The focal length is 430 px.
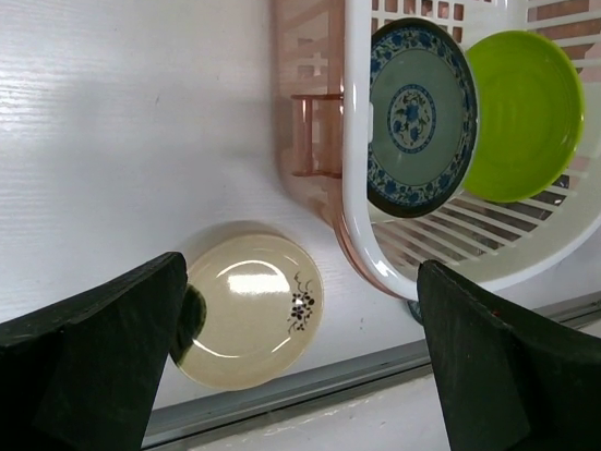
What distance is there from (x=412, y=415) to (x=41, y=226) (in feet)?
1.559

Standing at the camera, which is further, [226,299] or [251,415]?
[251,415]

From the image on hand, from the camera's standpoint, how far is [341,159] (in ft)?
0.756

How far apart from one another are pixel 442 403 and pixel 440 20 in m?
0.407

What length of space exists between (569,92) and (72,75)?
1.227 ft

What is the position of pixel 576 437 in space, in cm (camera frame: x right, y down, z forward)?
(4.0, 3.1, 6.1)

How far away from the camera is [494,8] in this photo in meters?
0.446

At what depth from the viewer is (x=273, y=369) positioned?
42.5cm

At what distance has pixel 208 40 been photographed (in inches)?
13.41

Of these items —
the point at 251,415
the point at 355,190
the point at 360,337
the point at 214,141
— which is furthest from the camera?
the point at 360,337

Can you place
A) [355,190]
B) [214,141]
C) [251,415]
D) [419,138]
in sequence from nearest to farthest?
1. [355,190]
2. [419,138]
3. [214,141]
4. [251,415]

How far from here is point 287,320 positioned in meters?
0.429

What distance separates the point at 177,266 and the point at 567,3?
46.3 centimetres

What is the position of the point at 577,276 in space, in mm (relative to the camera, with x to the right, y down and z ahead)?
(446, 82, 670)

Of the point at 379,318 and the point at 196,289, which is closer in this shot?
the point at 196,289

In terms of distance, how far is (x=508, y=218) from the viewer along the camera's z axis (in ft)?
1.295

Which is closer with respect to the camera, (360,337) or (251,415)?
(251,415)

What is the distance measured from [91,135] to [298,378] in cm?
31.2

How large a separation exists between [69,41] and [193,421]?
13.52 inches

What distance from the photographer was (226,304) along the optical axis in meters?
0.396

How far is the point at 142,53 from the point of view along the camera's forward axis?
1.056 ft

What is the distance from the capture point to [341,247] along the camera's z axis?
0.256 m

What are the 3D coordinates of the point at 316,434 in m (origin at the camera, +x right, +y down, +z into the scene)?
(0.019, 0.234, 0.482)
